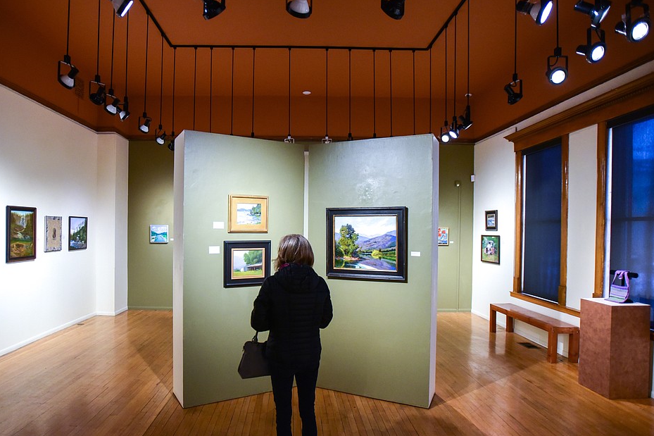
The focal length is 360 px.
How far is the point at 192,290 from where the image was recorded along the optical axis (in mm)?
3480

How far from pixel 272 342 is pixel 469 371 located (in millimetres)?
3462

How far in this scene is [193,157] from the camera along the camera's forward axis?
354 cm

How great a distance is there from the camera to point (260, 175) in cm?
390

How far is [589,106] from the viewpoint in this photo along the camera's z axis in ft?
16.9

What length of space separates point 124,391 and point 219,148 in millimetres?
2844

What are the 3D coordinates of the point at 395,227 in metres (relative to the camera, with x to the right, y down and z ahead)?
(0.69, 0.11, 3.78)

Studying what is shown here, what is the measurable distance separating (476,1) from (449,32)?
2.57 feet

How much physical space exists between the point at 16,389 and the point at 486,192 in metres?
8.21

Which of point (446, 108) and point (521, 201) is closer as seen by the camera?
point (521, 201)

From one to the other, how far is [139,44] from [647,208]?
721 centimetres

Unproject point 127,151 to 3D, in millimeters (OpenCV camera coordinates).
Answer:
(-4382, -1439, 7572)

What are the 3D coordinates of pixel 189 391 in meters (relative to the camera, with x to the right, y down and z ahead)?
(-1.39, 1.74, 3.44)

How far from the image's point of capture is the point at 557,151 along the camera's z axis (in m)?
6.00

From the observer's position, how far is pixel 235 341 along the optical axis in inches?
145

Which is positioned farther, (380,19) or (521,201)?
(521,201)

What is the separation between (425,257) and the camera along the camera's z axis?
3684 millimetres

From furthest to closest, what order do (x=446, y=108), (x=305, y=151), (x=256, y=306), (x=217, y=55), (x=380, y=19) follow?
(x=446, y=108)
(x=217, y=55)
(x=380, y=19)
(x=305, y=151)
(x=256, y=306)

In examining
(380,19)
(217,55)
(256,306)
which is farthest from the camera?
(217,55)

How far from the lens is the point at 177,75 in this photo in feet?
22.2

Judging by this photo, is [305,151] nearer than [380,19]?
Yes

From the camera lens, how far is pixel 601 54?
3858 mm

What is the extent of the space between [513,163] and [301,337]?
6.08m
